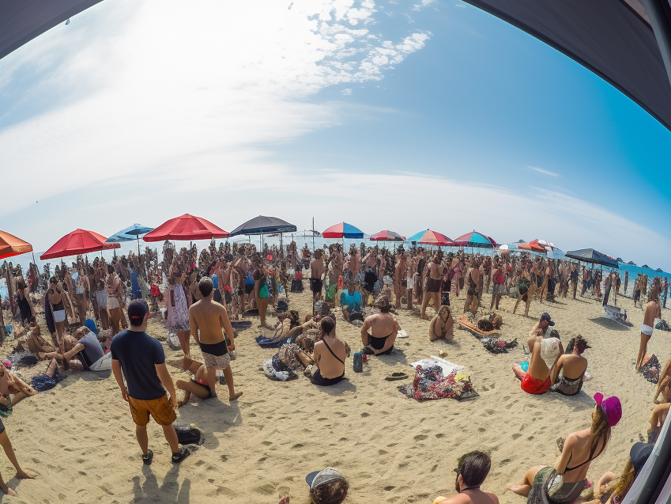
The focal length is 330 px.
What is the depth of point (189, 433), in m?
3.395
